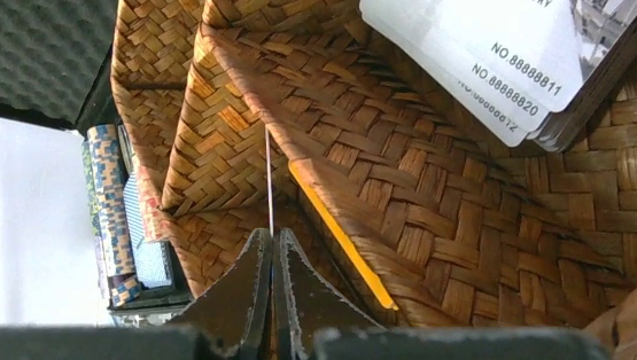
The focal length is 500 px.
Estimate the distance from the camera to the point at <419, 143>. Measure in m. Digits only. 0.165
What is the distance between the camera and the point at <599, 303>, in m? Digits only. 0.134
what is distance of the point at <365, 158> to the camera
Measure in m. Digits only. 0.147
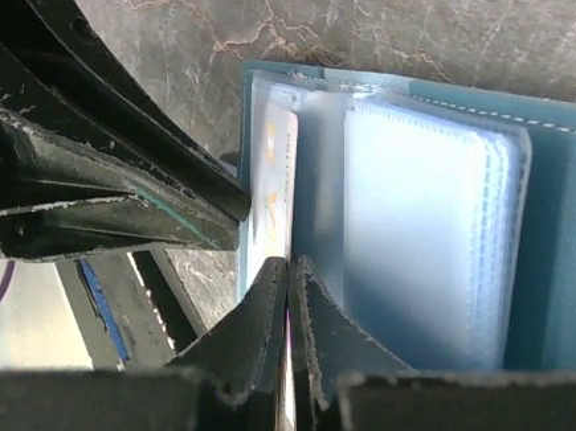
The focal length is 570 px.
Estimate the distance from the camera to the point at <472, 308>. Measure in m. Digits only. 0.109
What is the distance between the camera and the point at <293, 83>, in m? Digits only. 0.163
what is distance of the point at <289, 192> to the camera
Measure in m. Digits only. 0.159
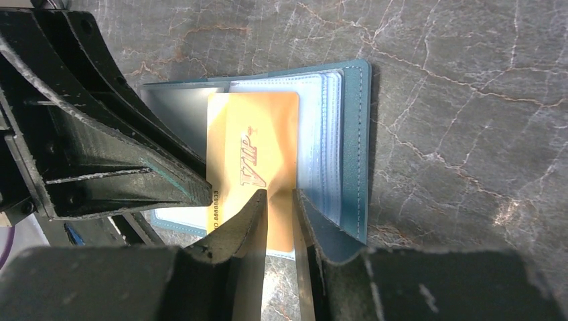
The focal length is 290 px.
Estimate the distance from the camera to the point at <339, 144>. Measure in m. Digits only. 0.139
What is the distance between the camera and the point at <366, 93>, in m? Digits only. 0.135
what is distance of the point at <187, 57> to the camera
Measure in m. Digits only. 0.211
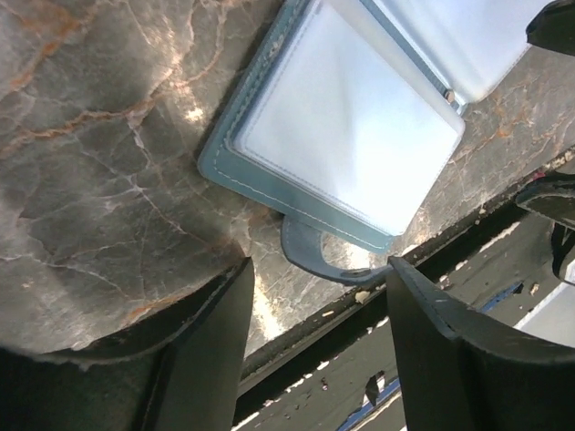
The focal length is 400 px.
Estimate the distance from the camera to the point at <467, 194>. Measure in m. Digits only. 0.214
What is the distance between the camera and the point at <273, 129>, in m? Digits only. 0.128
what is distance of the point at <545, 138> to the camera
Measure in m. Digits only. 0.237
